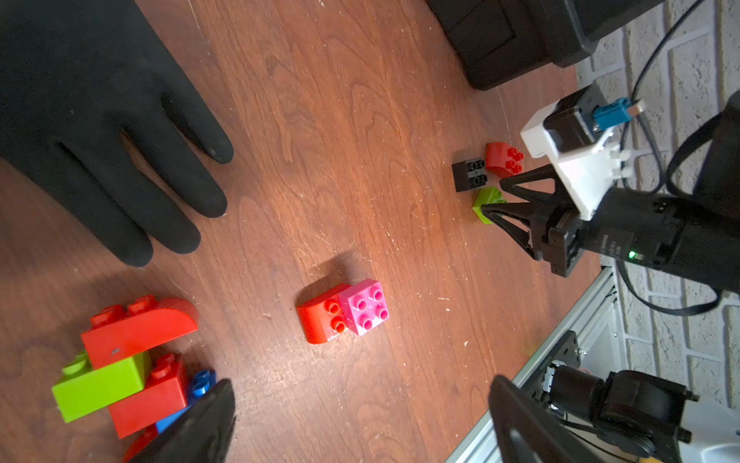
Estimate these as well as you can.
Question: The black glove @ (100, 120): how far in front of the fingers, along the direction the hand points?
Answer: 88 millimeters from the fingertips.

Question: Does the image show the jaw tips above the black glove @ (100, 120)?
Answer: No.

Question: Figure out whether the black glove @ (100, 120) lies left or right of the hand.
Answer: For the black glove @ (100, 120), it's left.

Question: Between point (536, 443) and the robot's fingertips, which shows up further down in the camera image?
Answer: In the camera image, point (536, 443) appears further down.

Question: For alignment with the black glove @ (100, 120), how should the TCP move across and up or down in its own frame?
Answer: It's 142 millimeters left and 77 millimeters up.

